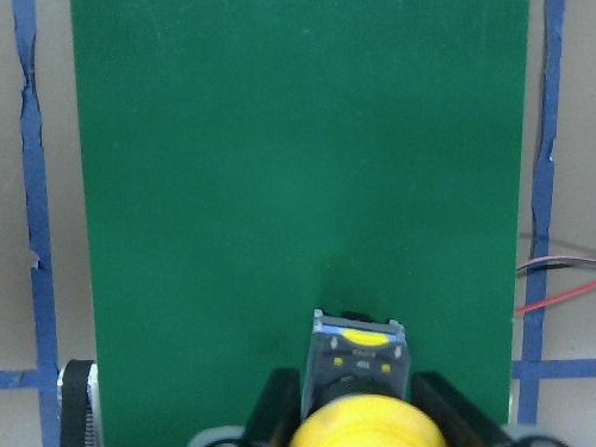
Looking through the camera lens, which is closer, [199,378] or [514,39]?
[514,39]

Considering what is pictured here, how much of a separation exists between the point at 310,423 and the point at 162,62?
120 mm

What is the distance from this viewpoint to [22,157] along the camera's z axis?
0.258m

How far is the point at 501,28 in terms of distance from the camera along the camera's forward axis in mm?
180

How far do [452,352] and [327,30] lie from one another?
12.1 cm

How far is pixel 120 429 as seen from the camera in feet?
0.668

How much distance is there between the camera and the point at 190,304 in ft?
0.643

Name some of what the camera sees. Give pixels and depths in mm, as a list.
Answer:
- yellow button (366, 444): 131 mm

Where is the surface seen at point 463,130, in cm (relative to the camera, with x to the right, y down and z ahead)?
(5.6, -3.2, 18.6)

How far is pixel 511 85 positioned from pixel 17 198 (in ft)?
0.721

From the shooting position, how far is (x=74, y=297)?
0.888ft

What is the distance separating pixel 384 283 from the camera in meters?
0.196

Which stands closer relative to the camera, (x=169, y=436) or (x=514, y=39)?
(x=514, y=39)

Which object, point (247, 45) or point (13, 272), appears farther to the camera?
point (13, 272)

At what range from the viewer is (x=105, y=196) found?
18.8 centimetres

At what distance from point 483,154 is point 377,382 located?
0.084m

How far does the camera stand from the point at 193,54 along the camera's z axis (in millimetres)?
180

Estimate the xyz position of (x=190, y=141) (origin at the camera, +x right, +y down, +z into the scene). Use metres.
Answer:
(-0.036, -0.028, 0.185)
